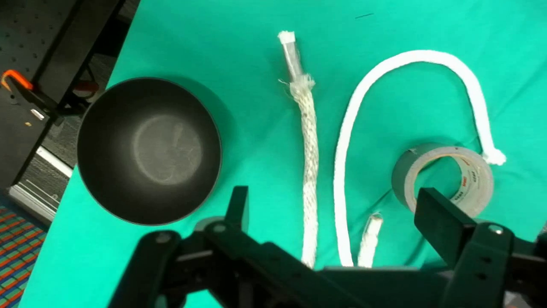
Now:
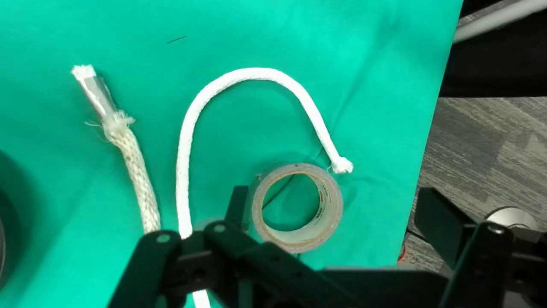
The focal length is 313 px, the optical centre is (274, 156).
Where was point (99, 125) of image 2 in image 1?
[287, 82]
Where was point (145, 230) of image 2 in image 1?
[304, 176]
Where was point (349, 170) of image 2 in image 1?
[500, 163]
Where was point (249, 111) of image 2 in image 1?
[415, 90]
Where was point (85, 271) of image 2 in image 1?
[253, 198]
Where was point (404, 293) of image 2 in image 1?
on the gripper
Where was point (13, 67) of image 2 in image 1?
[232, 26]
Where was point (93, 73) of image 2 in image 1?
[293, 39]
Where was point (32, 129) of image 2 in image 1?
[236, 79]
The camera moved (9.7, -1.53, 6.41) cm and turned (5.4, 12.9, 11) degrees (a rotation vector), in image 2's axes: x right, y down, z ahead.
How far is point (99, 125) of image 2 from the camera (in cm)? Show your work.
Same point in image 1: (287, 82)
Lens distortion: small
Without the rotation = (287, 82) rotated by (-5.4, -12.9, -11) degrees = (205, 117)
Shift in x = 205 − 99 = 106 px
Pixels from centre = 205 − 274 = -69 px
Depth = (focal length × move right − pixels from centre × move ahead) ÷ shift = (313 × 9.7 − (-69) × 6.41) ÷ 106 = (3036.1 − (-442.29)) ÷ 106 = 3478.39 ÷ 106 = 32.8 cm
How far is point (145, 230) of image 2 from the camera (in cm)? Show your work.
Same point in image 1: (304, 176)
Lens distortion: small
Without the rotation = (304, 176) rotated by (-5.4, -12.9, -11) degrees = (240, 207)
Shift in x = 240 − 145 = 95 px
Pixels from centre = 240 − 274 = -34 px
Depth = (focal length × move right − pixels from centre × move ahead) ÷ shift = (313 × 9.7 − (-34) × 6.41) ÷ 95 = (3036.1 − (-217.94)) ÷ 95 = 3254.04 ÷ 95 = 34.3 cm
